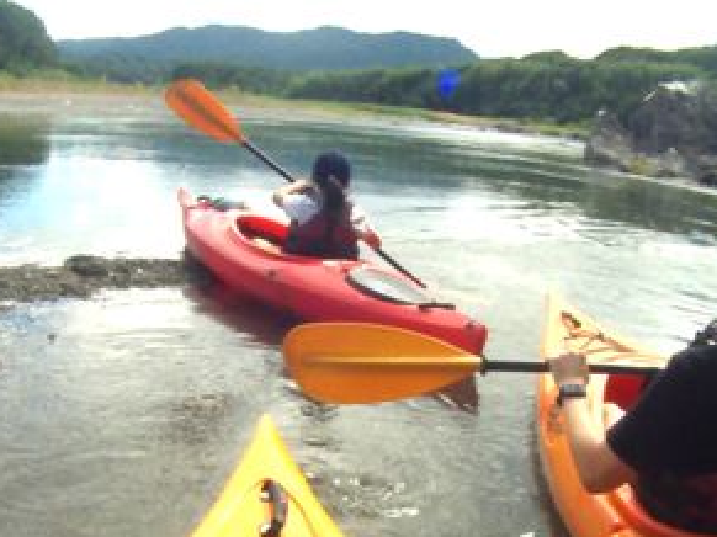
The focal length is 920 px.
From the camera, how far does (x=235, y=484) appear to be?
4023 mm

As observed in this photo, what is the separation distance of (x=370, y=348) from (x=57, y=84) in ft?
162

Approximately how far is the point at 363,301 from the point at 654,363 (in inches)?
103

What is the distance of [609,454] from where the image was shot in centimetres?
324

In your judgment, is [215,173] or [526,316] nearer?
[526,316]

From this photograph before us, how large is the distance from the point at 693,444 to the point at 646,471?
0.62ft

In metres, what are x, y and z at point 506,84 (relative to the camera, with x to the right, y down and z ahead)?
(12.04, -14.76, 75.54)

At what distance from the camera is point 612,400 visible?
5.67 m

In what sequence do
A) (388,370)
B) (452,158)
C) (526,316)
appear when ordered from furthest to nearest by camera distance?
(452,158), (526,316), (388,370)

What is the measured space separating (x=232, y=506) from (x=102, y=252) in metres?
8.29

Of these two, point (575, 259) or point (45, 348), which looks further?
point (575, 259)

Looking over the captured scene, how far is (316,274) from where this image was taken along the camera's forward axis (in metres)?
7.98

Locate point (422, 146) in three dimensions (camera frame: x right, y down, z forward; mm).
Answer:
(2519, -4696, 36191)

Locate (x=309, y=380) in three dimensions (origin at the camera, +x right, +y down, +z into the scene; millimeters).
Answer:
(-230, 531, 4286)

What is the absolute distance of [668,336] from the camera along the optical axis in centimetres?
926

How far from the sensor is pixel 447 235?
14524mm

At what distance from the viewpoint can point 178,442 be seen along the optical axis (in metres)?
5.76

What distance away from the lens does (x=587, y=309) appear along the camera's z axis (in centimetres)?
1009

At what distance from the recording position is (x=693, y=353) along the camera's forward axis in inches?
122

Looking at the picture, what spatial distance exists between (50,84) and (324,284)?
149ft

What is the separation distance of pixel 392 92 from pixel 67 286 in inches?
2918

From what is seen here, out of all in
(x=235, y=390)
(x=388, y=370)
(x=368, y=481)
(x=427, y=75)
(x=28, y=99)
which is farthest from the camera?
(x=427, y=75)

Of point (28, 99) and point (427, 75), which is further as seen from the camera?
point (427, 75)
